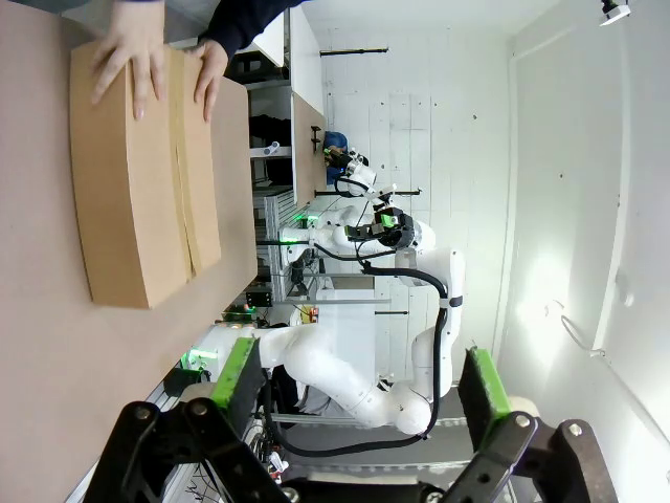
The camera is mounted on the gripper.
measured depth of the box at (137, 178): 45 cm.
measured depth of the surface at (26, 199): 34 cm.
measured depth of the surface at (529, 457): 9 cm.
